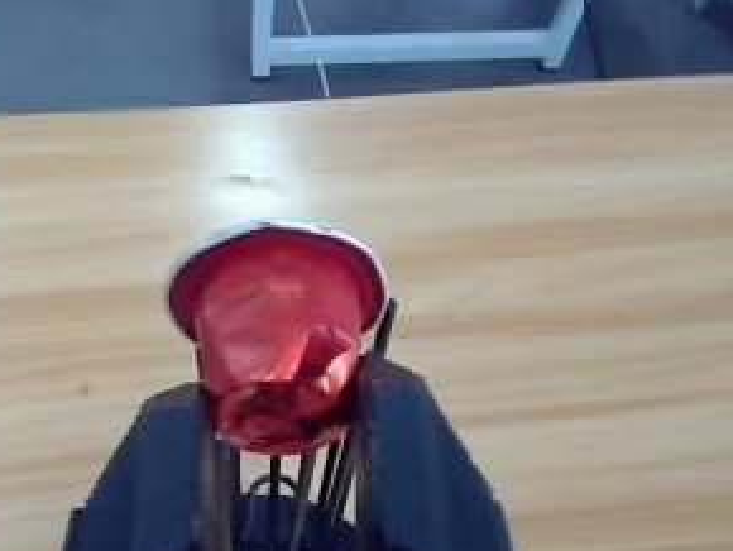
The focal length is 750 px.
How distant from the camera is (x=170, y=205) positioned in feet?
1.55

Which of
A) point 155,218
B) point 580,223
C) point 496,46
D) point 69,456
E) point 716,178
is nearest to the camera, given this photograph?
point 69,456

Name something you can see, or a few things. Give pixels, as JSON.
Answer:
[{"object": "small red capsule", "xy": [276, 314]}]

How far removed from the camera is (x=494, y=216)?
50.2 centimetres

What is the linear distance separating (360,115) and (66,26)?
1610 mm

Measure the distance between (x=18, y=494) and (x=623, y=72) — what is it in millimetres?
1859

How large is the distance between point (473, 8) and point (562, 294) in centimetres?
176.8

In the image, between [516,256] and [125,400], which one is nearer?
[125,400]

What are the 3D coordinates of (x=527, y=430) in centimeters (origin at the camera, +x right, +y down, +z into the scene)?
(8.5, 8.2, 40.2)

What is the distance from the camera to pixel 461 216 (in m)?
0.50

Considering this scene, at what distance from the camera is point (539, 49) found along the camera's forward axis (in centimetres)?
195.9

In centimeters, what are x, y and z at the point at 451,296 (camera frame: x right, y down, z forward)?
(4.9, 1.3, 45.5)

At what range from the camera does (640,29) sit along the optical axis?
2.08 m

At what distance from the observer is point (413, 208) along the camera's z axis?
498mm

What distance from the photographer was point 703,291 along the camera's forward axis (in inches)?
19.02

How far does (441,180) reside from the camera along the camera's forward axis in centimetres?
51.8

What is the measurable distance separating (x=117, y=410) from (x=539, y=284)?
258 mm

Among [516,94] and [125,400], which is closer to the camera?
[125,400]
